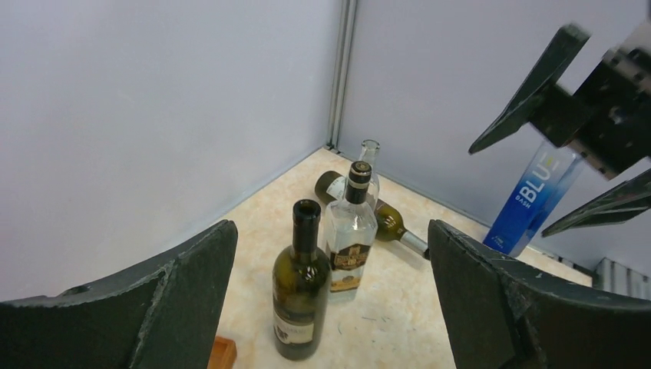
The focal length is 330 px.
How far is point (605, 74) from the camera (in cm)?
26.0
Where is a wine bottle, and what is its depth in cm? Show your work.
Pixel: (302, 265)
Endpoints: (272, 280), (330, 280)
Size in pixels = 330 − 272 = 58 px
Actual size ≈ 7.0 cm
Distance = focal length × actual size ÷ size in pixels = 330 × 7.0 ÷ 58 = 39.8 cm
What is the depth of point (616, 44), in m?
0.555
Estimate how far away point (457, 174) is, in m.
0.845
